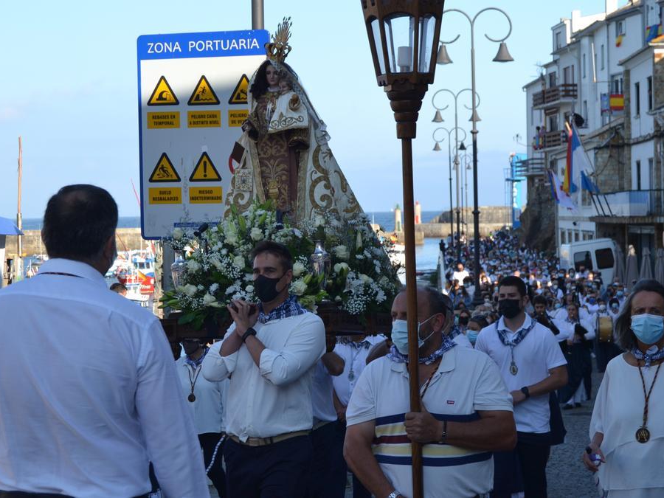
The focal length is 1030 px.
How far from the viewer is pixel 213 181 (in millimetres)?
9156

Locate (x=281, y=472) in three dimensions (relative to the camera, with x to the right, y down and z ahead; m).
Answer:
(-0.28, 1.23, 5.66)

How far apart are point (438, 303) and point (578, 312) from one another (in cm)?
1536

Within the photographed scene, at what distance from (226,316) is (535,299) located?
22.9 ft

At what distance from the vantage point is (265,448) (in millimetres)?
5704

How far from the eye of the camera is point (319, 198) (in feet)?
25.3

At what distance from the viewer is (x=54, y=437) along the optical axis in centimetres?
317

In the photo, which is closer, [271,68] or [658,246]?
[271,68]

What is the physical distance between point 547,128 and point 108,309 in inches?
2696

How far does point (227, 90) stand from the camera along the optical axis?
903cm

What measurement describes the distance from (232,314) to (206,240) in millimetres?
1398

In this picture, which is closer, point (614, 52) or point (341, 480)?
point (341, 480)

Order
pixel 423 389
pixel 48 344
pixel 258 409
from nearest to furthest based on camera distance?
pixel 48 344 < pixel 423 389 < pixel 258 409

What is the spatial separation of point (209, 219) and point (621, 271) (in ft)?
101

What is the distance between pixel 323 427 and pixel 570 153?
3585 cm

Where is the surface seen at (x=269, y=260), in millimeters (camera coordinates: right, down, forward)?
(-355, 67, 5868)

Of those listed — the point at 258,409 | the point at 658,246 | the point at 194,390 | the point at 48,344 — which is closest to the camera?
the point at 48,344

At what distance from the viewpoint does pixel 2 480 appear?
3217mm

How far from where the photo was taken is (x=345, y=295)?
6.95m

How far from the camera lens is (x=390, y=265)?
7513mm

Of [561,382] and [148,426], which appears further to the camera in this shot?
[561,382]

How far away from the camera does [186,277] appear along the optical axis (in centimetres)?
688

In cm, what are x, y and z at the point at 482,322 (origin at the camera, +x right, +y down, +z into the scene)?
(183, 89, 1259)
